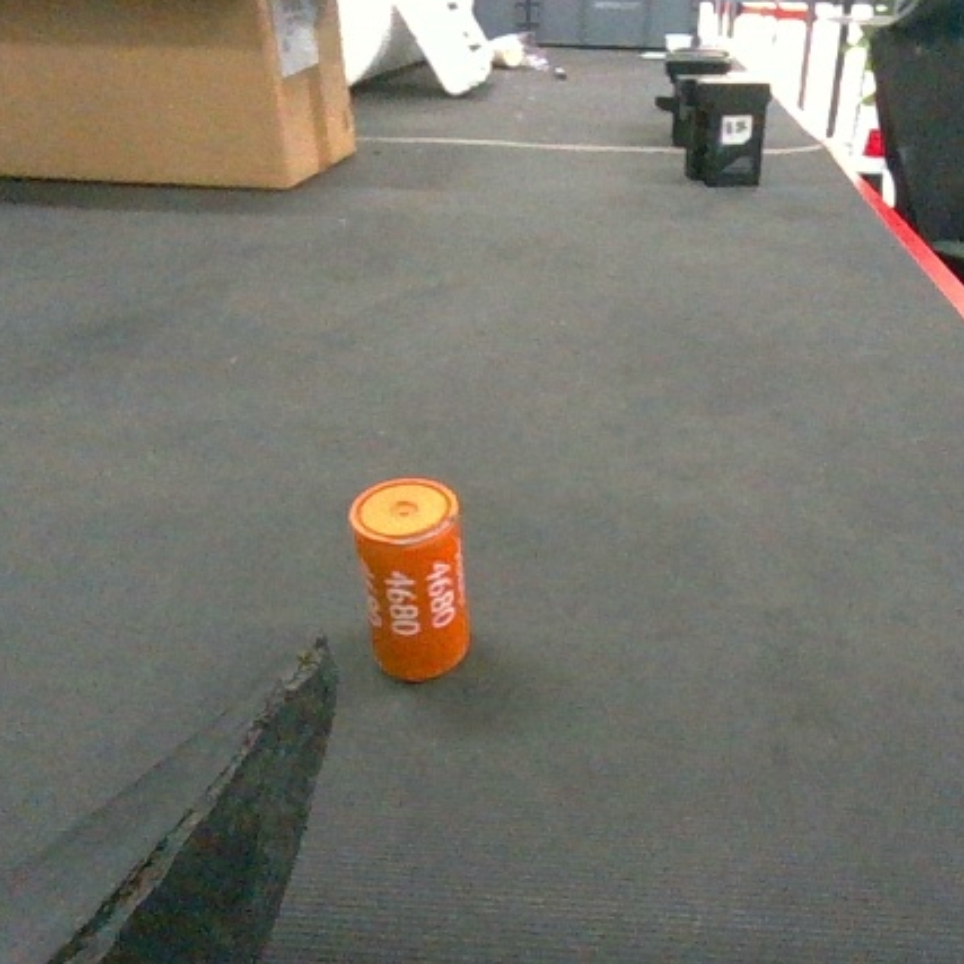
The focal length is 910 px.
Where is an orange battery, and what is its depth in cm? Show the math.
Position in the image: (409, 579)
Edge pixels: (397, 480), (435, 677)
Apparent span = sqrt((435 - 397)^2 + (677 - 480)^2) = 201 px
Real span: about 9.0 cm
Distance = focal length * real span / apparent span = 910 * 9.0 / 201 = 40.7 cm
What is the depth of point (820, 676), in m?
0.420
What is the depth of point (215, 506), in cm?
53.1
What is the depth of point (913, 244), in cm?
103.7
